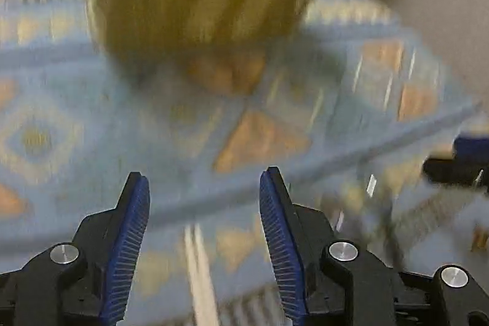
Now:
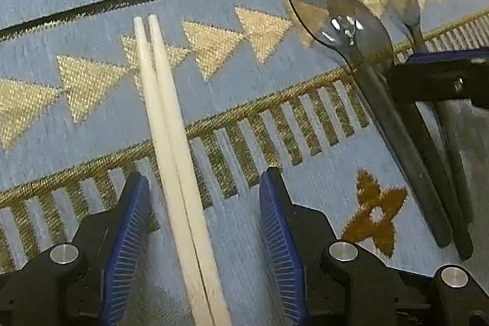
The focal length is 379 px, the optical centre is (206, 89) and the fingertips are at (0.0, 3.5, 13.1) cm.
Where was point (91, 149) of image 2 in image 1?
[154, 315]
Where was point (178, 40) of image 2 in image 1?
[213, 243]
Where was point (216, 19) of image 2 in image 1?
[240, 227]
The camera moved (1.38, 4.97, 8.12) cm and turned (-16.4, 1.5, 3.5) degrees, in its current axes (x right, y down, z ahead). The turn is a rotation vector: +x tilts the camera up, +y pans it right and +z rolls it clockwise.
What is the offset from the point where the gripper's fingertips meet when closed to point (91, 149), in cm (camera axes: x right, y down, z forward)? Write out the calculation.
In image 1: (154, 315)
Lens distortion: significant, but it mostly cancels in the depth
Without the rotation = (154, 315) rotated by (16.4, -1.5, -3.5) degrees = (160, 189)
Parallax in x = 160 - 91 = 69 px
Pixels from centre = 160 - 206 = -46 px
Depth = (focal length · move right - pixels from centre · move ahead) / parallax = (379 · 1.38 - (-46) · 8.12) / 69 = (523.02 - (-373.52)) / 69 = 896.54 / 69 = 13.0 cm
Right of the camera ≈ -4.1 cm
Down from the camera ≈ 2.2 cm
Offset = (right, down, depth) - fingertips = (-4.1, 2.2, 13.0) - (0.0, 3.5, 13.1) = (-4.1, -1.3, -0.1) cm
Between the fingers? maybe
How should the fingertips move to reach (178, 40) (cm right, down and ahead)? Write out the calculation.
In image 1: (213, 243)
Lens distortion: too large to triangulate
Estimated depth ≈ 15.6 cm
Right of the camera = (x - centre x) · depth / focal length = (178 - 206) · 15.6 / 379 = -1.2 cm
Down from the camera = (y - centre y) · depth / focal length = (40 - 89) · 15.6 / 379 = -2.0 cm
Offset = (right, down, depth) - fingertips = (-1.2, -2.0, 15.6) - (0.0, 3.5, 13.1) = (-1.2, -5.5, 2.5) cm
Between the fingers? no
